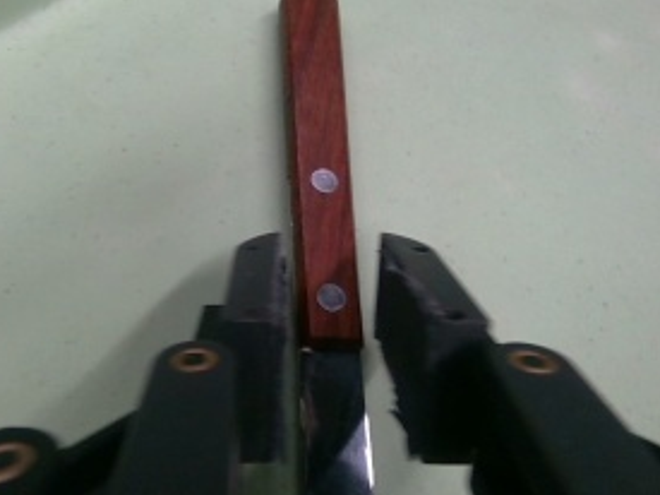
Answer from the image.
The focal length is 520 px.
Give the range difference of pixel 378,186 relative to the red-brown wooden handle seen at 322,174. Answer in centimeters.
3.0
Give the range difference of pixel 498,210 relative to pixel 435,291. Answer in centimeters.
6.0
Give the range difference of pixel 514,94 relative to the pale green tray seen at 18,198. Answer in centimeters.
4.5
Tell me the distance from the viewpoint to pixel 42,63. Answer in centimeters.
12.8
distance camera pixel 512,246
Answer in centimeters.
13.7
How far off is pixel 370,106 from whoever took this picture? Answer in centimeters.
14.5
what's the real distance pixel 512,246 to the pale green tray seen at 18,198
Answer in centimeters.
12.0
Estimate how far pixel 435,291 lies from the red-brown wooden handle seen at 322,174 in the physical scene. Answer in centimeters.
3.7
